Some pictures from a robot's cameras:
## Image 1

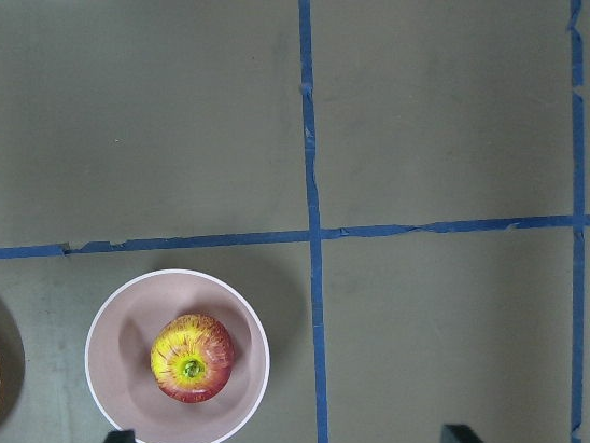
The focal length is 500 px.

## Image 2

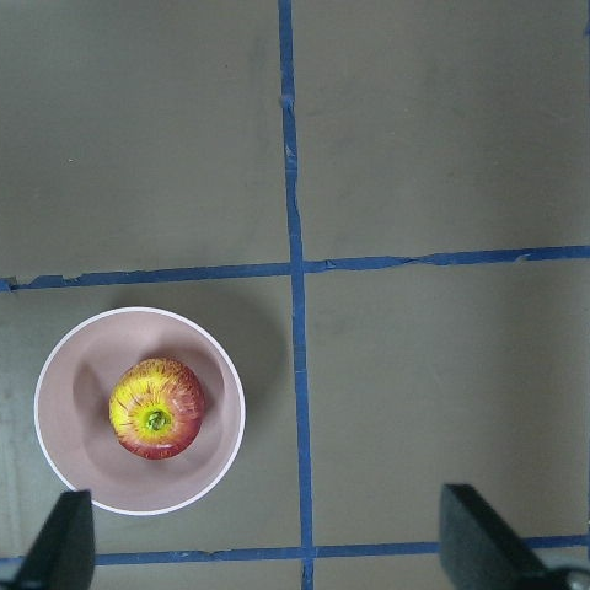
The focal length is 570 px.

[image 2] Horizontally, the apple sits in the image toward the left.
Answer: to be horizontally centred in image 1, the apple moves right.
